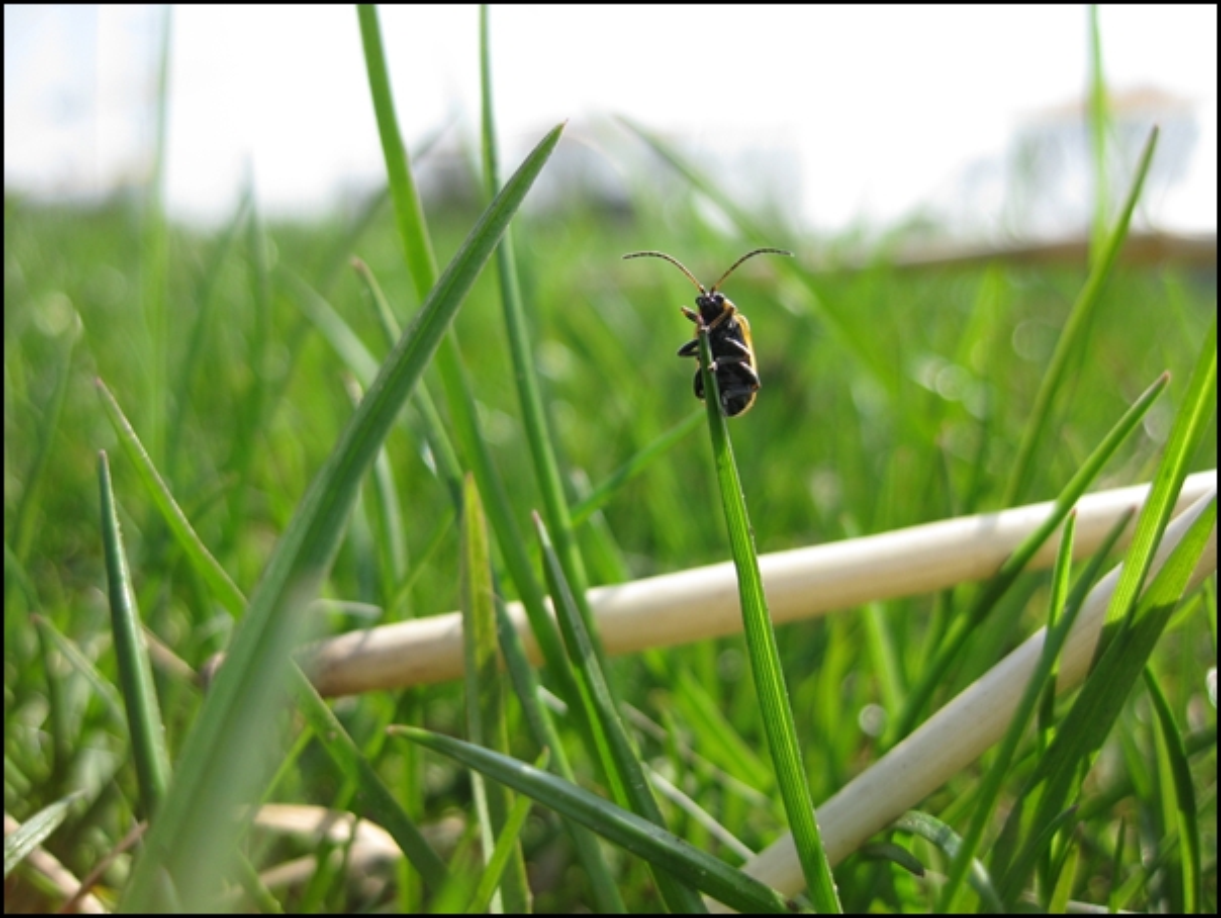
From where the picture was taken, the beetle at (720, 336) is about 0.079 metres away.
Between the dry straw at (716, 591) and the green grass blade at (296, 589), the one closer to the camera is the green grass blade.
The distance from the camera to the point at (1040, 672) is 0.068 metres.
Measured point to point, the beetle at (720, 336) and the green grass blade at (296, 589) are 0.032 metres apart.
